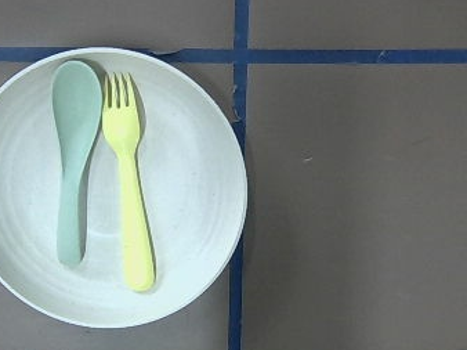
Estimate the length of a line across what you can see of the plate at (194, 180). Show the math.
Real span ≈ 19.6 cm
Edges: (104, 49), (104, 327)
Span in the image = 327 - 49 = 278 px
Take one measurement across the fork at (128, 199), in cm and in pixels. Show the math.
Real span ≈ 15.5 cm
Edges: (116, 75), (137, 291)
Span in the image = √((137 - 116)² + (291 - 75)²) = 217 px
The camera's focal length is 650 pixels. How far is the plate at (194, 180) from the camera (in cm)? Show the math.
Depth = focal length × real span / span in the image = 650 × 19.6 / 278 = 45.8 cm
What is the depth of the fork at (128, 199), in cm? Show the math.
Depth = focal length × real span / span in the image = 650 × 15.5 / 217 = 46.4 cm
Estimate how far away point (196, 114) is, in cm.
45.0
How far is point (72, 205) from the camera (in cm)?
46.3
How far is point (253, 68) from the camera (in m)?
0.456
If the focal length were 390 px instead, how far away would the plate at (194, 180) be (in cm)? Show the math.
Depth = focal length × real span / span in the image = 390 × 19.6 / 278 = 27.5 cm
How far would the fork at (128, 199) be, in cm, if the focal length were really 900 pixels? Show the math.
Depth = focal length × real span / span in the image = 900 × 15.5 / 217 = 64.3 cm
